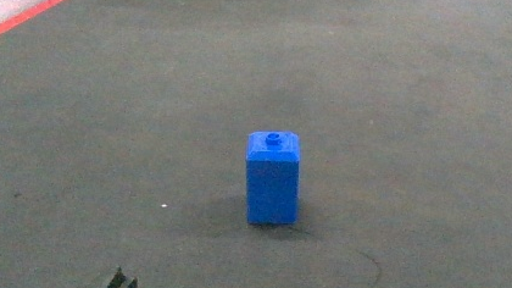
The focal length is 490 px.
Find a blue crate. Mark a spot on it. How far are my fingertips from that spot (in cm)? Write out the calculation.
Where the fingertips would meet: pixel (343, 272), depth ~ 10.0 cm
Blue crate: pixel (272, 150), depth ~ 42.3 cm
Forward = object depth - fingertip depth = 42.3 - 10.0 = 32.3 cm
Right of the fingertips ~ -3.3 cm
Down from the fingertips ~ -3.2 cm
Distance = sqrt(forward**2 + right**2 + down**2) = sqrt(32.3**2 + (-3.3)**2 + (-3.2)**2) = 32.6 cm
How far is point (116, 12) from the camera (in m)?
1.068
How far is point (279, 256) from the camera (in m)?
0.416
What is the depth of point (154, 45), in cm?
88.3
